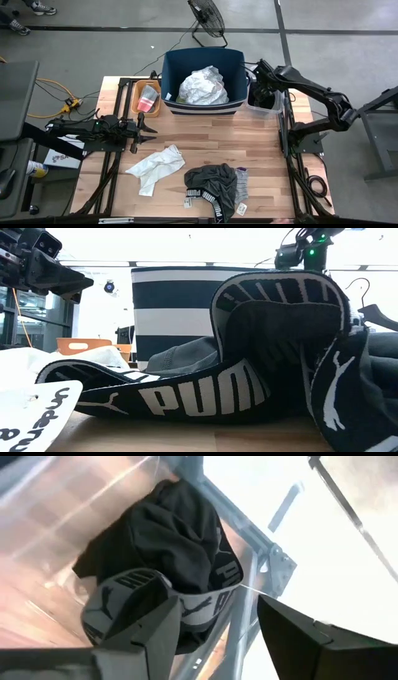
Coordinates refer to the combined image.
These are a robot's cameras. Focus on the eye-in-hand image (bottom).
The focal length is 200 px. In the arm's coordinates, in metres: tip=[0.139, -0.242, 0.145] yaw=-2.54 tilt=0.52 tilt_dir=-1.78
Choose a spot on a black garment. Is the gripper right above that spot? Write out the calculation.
Black garment: pixel (168, 537)
Going straight down, the gripper lands at: (183, 589)
Gap right in the picture ≈ -0.011 m
Gap up in the picture ≈ 0.046 m
Picture right, in the arm's axes = (cos(yaw), sin(yaw)) = (cos(-2.54), sin(-2.54)) = (-0.824, -0.566)
Picture up, in the arm's axes = (-sin(yaw), cos(yaw)) = (0.566, -0.824)
Move = gap right × picture right + gap up × picture up = -0.011 × (-0.824, -0.566) + 0.046 × (0.566, -0.824) = (0.035, -0.032) m
New position = tip + move = (0.139, -0.242) + (0.035, -0.032) = (0.174, -0.274) m
Distance to move = √(0.035² + (-0.032)²) = 0.047 m
Lined up (within 0.02 m)? 0.047 ≥ 0.02, so no
